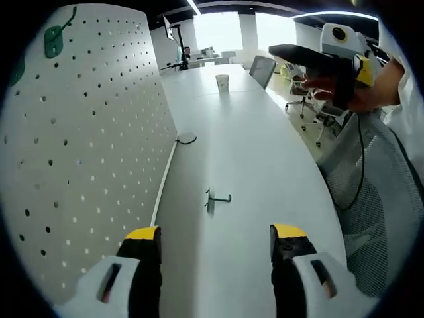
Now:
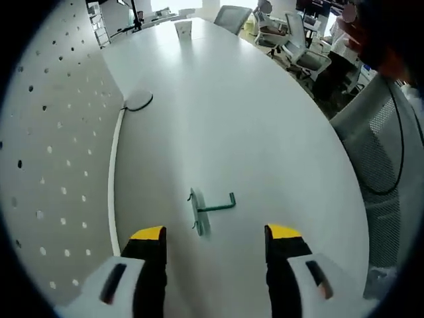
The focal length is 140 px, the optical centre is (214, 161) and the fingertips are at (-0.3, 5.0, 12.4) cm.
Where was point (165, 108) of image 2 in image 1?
[204, 143]
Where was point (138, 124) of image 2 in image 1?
[186, 152]
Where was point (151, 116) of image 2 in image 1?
[194, 149]
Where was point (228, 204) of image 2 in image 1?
[227, 199]
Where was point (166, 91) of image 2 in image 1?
[206, 131]
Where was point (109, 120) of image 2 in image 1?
[166, 145]
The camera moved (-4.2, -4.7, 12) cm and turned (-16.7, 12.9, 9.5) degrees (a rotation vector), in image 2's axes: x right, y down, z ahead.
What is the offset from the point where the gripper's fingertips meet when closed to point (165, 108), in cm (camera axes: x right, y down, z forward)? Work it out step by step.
Match in image 1: (204, 143)
Lens distortion: small
With the camera's turn undone = (204, 143) rotated by (16.7, -12.9, -9.5) degrees = (162, 102)
Shift in y = 102 - 108 = -6 px, too small to triangulate
Depth by eye ≈ 19.4 cm
Right of the camera ≈ -7.3 cm
Down from the camera ≈ -8.1 cm
From the fingertips = (right, down, depth) - fingertips = (-7.3, -8.1, 19.4) - (-0.3, 5.0, 12.4) = (-7.0, -13.1, 7.0) cm
Would the fingertips close on that exact spot? no
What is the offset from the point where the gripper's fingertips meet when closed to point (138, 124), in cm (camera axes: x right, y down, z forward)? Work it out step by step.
Match in image 1: (186, 152)
Lens distortion: too large to triangulate
Depth by eye ≈ 18.3 cm
Right of the camera ≈ -11.3 cm
Down from the camera ≈ -5.6 cm
From the fingertips = (right, down, depth) - fingertips = (-11.3, -5.6, 18.3) - (-0.3, 5.0, 12.4) = (-11.0, -10.6, 5.9) cm
Would the fingertips close on that exact spot? no
